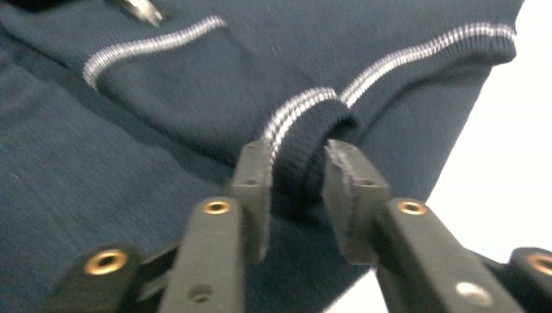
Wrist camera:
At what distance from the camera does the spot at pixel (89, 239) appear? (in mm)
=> around 134 mm
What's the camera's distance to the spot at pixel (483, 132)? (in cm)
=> around 16.2 cm
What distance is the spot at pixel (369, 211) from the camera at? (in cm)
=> around 7.7 cm
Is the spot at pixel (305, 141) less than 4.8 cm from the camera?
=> no
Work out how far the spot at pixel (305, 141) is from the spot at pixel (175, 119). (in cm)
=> around 7.2 cm
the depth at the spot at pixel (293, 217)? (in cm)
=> around 12.8 cm
